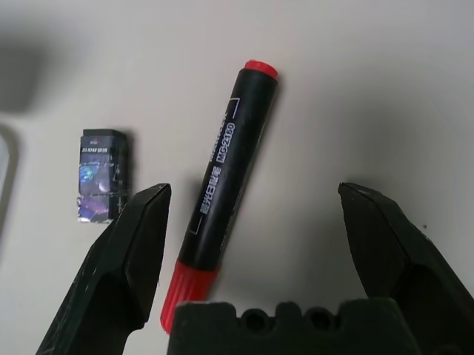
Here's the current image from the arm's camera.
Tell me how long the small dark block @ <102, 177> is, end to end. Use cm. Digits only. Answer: 4.2
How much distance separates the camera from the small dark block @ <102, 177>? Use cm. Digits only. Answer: 13.0
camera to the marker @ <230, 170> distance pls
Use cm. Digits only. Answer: 12.4
